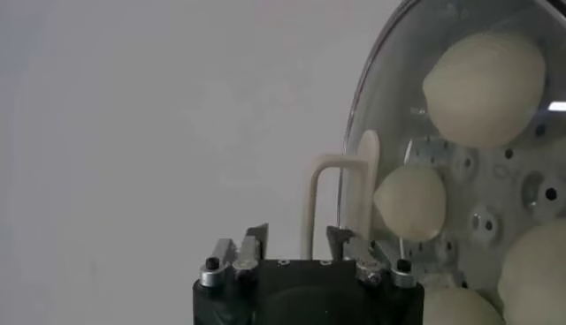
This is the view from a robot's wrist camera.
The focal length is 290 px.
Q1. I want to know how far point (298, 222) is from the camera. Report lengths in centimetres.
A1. about 51.7 cm

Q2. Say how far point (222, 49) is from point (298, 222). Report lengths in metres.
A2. about 0.321 m

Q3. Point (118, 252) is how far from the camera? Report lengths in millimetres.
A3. about 525 mm

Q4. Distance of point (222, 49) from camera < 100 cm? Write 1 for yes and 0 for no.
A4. 1

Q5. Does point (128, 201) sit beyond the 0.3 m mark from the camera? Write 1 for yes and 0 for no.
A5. 1

